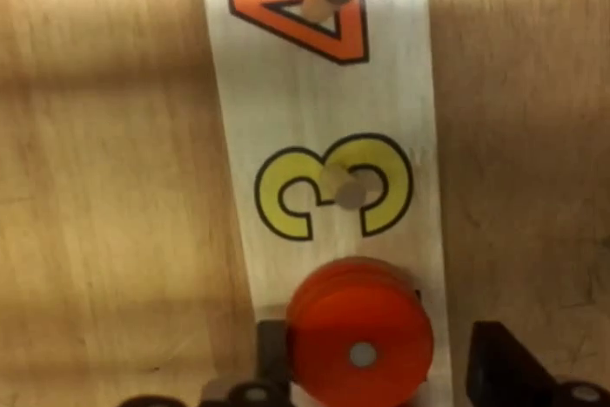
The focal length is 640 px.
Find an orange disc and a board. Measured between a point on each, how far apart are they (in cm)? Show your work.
Orange disc: at (358, 323), depth: about 16.0 cm
Board: at (323, 82), depth: about 16.9 cm
Gap in the image plane: about 6.4 cm
Depth gap = 16.9 - 16.0 = 0.9 cm
Total distance = sqrt(gap in the image plane^2 + depth gap^2) = sqrt(6.4^2 + 0.9^2) = 6.5 cm
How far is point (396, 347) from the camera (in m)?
0.161
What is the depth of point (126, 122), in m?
0.174
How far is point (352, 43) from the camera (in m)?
0.166
